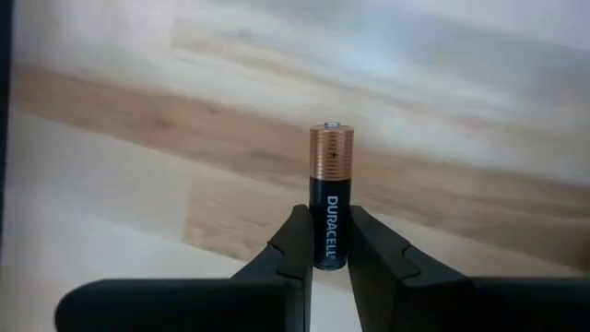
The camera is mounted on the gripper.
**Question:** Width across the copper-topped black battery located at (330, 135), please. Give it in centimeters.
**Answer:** 1.2 cm

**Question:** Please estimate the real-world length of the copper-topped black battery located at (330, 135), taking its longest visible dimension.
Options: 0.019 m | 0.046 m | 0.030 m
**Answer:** 0.046 m

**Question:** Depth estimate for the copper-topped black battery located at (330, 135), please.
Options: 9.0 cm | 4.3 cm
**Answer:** 9.0 cm

